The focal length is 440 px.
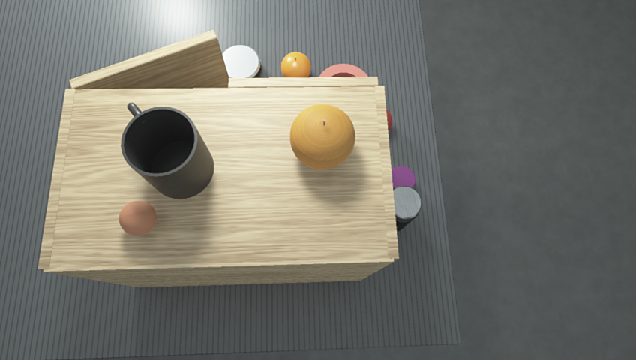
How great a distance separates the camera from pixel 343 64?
0.91 m

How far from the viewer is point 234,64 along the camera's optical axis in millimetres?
887

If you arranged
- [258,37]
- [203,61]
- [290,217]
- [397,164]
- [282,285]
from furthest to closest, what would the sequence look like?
[258,37], [397,164], [282,285], [203,61], [290,217]

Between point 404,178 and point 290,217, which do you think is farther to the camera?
point 404,178

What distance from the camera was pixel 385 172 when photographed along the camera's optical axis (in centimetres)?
54.4

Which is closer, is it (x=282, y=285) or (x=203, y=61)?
(x=203, y=61)

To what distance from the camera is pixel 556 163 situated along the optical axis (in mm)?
1834

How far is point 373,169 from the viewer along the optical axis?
545 millimetres

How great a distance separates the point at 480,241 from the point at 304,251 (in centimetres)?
138.9

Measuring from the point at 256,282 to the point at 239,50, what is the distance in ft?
1.53

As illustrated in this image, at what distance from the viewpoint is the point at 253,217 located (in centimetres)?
52.2

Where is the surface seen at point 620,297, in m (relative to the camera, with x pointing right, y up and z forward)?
(1.165, -0.452, 1.681)

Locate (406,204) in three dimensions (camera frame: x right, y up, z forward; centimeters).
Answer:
(14.6, -4.0, 72.3)

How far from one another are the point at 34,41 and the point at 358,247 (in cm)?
85.3

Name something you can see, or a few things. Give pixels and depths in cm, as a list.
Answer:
- mug (166, 150): 53.8 cm

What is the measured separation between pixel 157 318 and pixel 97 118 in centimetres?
39.0

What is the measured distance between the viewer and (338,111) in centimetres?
49.7

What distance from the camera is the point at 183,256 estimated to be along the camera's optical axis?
50.5 cm
